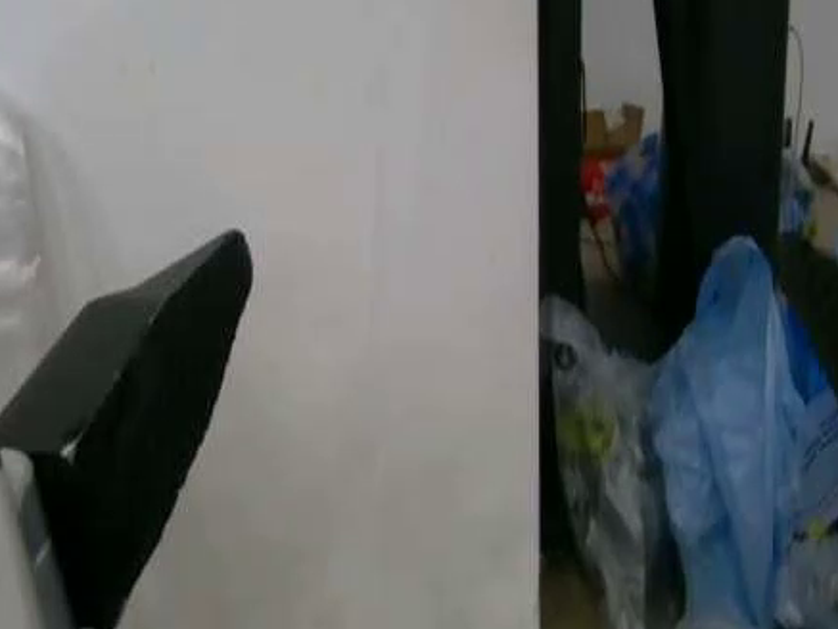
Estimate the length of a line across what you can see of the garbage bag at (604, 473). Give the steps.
Real size ≈ 9.3 cm
Edges: (564, 479), (647, 467)
Size in pixels = √((647 - 564)² + (479 - 467)²) = 84 px
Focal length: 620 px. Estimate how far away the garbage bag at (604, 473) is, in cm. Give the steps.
Distance from the camera = focal length · real size / size in pixels = 620 · 9.3 / 84 = 68.6 cm
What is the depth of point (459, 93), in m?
0.42
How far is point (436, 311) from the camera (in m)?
0.45
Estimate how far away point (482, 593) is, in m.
0.51
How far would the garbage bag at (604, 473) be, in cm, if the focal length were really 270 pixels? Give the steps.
Distance from the camera = focal length · real size / size in pixels = 270 · 9.3 / 84 = 29.9 cm
